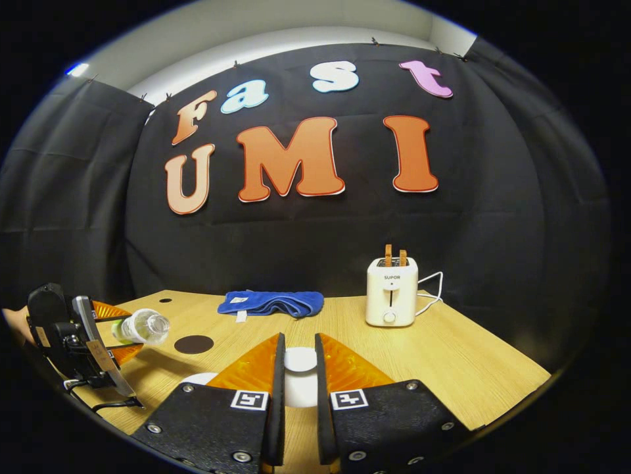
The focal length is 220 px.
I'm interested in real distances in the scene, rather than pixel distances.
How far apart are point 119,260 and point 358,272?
46.13 inches

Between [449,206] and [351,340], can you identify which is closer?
[351,340]

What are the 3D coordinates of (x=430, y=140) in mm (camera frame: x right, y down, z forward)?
(363, -337, 515)

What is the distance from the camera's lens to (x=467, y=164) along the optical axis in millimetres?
490

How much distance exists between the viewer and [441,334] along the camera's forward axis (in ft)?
1.11

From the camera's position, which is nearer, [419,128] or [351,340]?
[351,340]

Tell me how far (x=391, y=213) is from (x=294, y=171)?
33.6cm

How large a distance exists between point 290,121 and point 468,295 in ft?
2.96

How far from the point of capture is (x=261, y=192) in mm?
671

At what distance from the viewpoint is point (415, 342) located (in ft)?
1.11

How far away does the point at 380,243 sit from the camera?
2.011 ft

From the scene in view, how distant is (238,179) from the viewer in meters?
0.68

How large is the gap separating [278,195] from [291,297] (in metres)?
0.37

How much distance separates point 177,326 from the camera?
44.3 centimetres

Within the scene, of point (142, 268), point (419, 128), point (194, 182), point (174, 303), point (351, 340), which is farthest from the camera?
point (142, 268)

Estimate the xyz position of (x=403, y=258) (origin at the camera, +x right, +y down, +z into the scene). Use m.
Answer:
(0.212, 0.056, 0.467)

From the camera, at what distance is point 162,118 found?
2.568 feet
